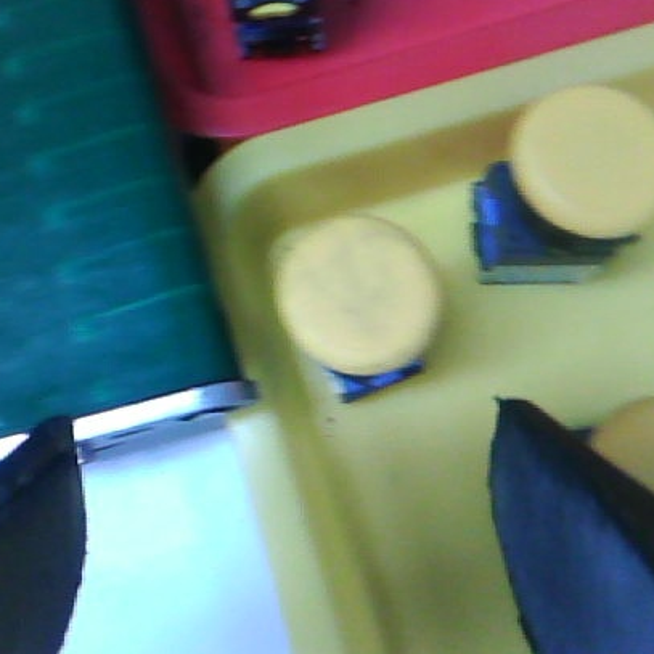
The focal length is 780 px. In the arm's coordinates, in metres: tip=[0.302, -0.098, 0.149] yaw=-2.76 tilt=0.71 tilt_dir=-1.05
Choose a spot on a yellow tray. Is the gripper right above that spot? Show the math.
Yellow tray: at (370, 487)
Going straight down, the gripper lands at: (344, 499)
Offset right in the image ≈ 0.008 m
Offset up in the image ≈ 0.003 m
Image right, in the arm's axes = (cos(yaw), sin(yaw)) = (cos(-2.76), sin(-2.76)) = (-0.928, -0.372)
Image up, in the arm's axes = (-sin(yaw), cos(yaw)) = (0.372, -0.928)
Move = offset right × image right + offset up × image up = 0.008 × (-0.928, -0.372) + 0.003 × (0.372, -0.928) = (-0.006, -0.006) m
Target = tip + move = (0.302, -0.098) + (-0.006, -0.006) = (0.296, -0.104) m
Length of the move = √((-0.006)² + (-0.006)²) = 0.008 m
Lined up (within 0.02 m)? 0.008 < 0.02, so yes
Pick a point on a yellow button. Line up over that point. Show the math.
Yellow button: at (595, 158)
Going straight down, the gripper lands at: (344, 499)
Offset right in the image ≈ 0.068 m
Offset up in the image ≈ 0.074 m
Image right, in the arm's axes = (cos(yaw), sin(yaw)) = (cos(-2.76), sin(-2.76)) = (-0.928, -0.372)
Image up, in the arm's axes = (-sin(yaw), cos(yaw)) = (0.372, -0.928)
Move = offset right × image right + offset up × image up = 0.068 × (-0.928, -0.372) + 0.074 × (0.372, -0.928) = (-0.036, -0.094) m
Target = tip + move = (0.302, -0.098) + (-0.036, -0.094) = (0.266, -0.192) m
Length of the move = √((-0.036)² + (-0.094)²) = 0.101 m
Lined up already (within 0.02 m)? 0.101 ≥ 0.02, so no
